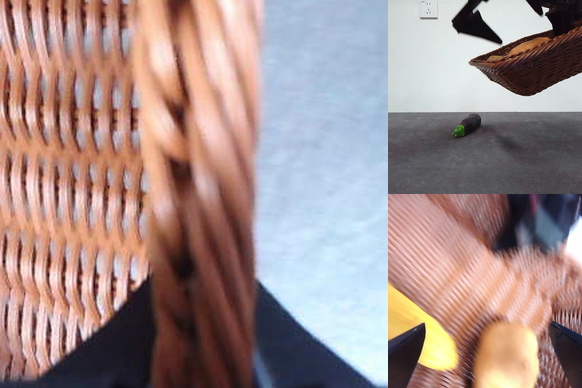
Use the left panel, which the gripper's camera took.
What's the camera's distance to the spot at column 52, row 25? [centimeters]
17.4

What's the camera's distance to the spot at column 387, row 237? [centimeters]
30.9

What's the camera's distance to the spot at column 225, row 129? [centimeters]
7.5

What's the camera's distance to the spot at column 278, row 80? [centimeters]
29.6

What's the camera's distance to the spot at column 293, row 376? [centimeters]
8.4

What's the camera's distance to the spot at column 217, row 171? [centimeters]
7.6

